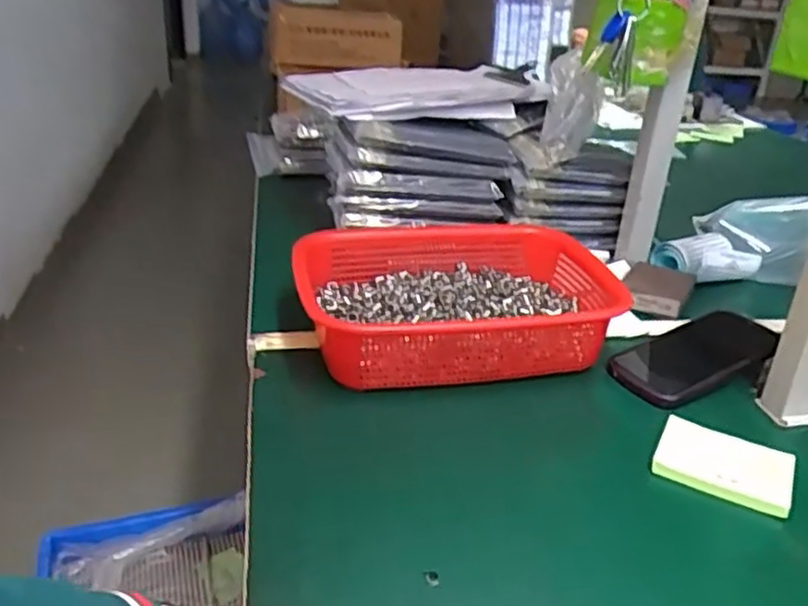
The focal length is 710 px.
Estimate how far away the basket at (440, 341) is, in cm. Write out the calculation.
Edge pixels: (303, 310), (633, 300)
Physical size ~ 30.9 cm
Size in the image = sqrt((633 - 303)**2 + (310 - 300)**2) = 330 px
Depth = focal length * physical size / size in the image = 710 * 30.9 / 330 = 66.5 cm
